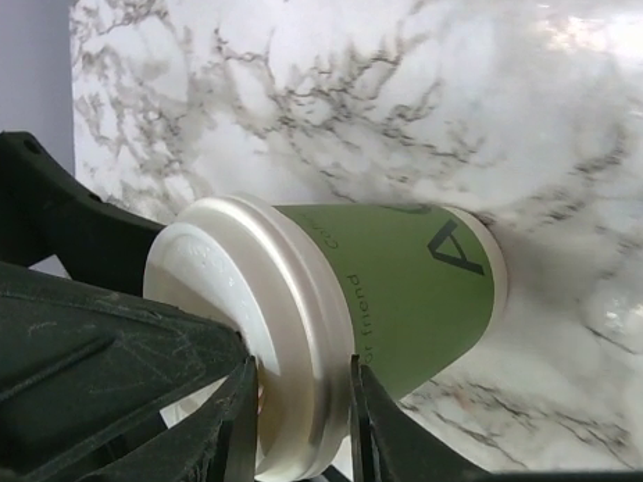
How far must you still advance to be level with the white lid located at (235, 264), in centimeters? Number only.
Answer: 1.7
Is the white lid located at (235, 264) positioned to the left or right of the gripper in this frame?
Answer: left
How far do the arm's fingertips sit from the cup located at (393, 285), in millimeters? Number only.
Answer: 39
